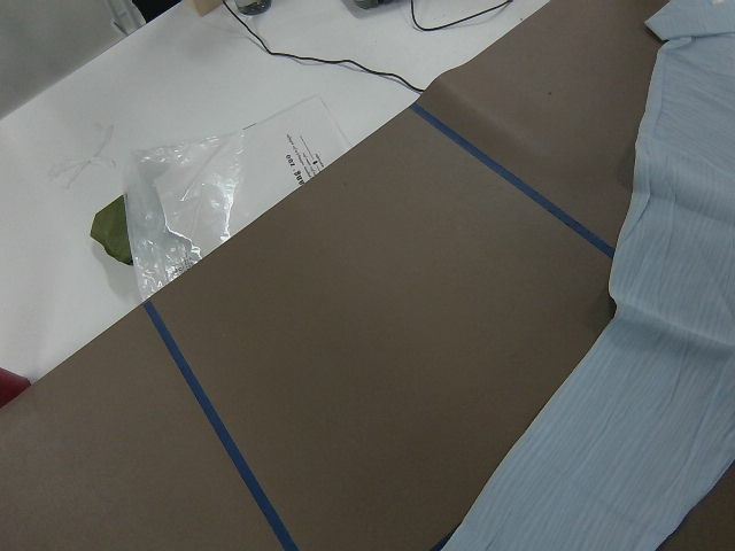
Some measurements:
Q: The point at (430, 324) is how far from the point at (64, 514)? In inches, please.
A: 15.7 in
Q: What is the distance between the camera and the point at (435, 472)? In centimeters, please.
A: 46.0 cm
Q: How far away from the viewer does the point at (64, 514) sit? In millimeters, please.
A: 512 mm
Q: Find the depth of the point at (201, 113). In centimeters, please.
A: 91.4 cm
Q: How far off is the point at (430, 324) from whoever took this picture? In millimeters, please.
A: 526 mm
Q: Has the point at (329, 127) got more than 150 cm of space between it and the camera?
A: No
